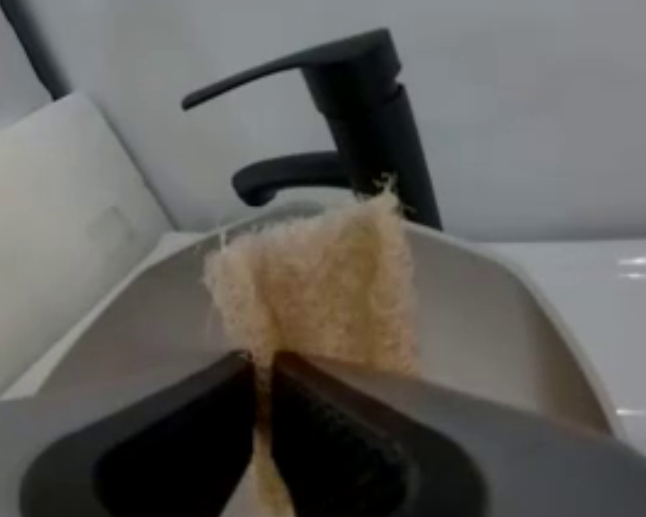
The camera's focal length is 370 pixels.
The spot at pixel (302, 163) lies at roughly 19.6 centimeters from the camera.
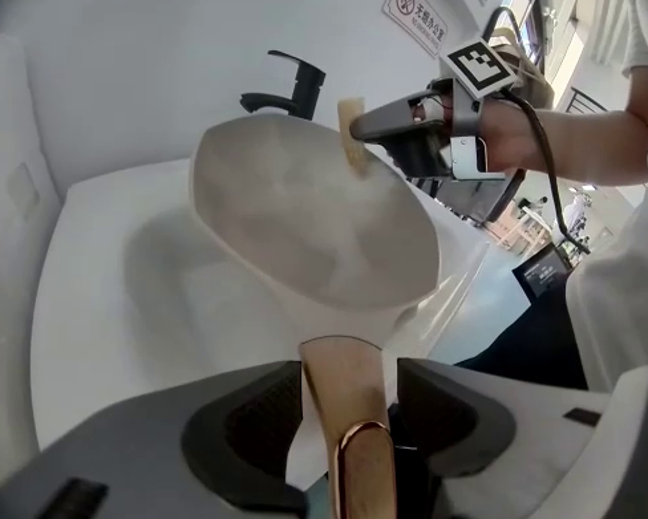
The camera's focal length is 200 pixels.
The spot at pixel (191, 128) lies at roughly 27.6 centimeters from the camera.
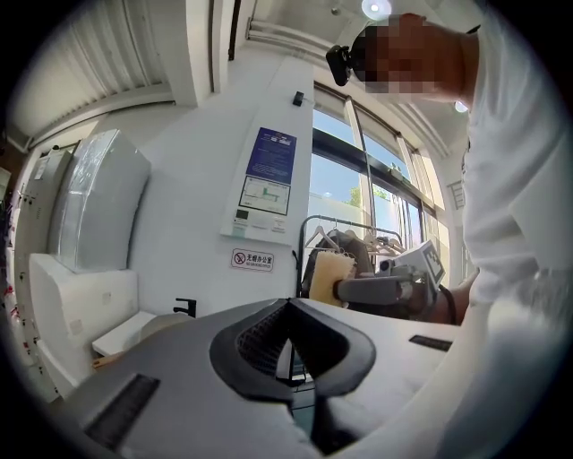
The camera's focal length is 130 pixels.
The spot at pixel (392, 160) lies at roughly 223.6 centimeters from the camera.
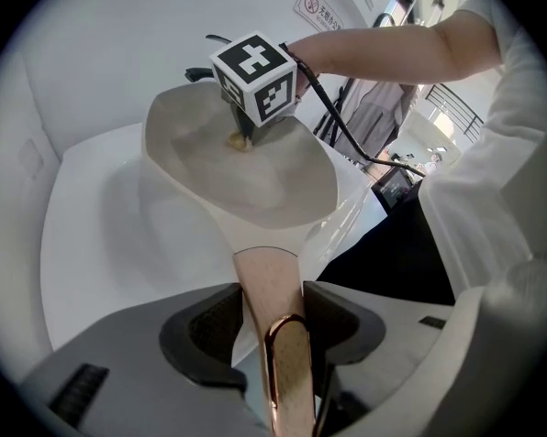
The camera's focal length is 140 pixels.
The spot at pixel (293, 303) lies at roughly 8.5 centimeters from the camera.
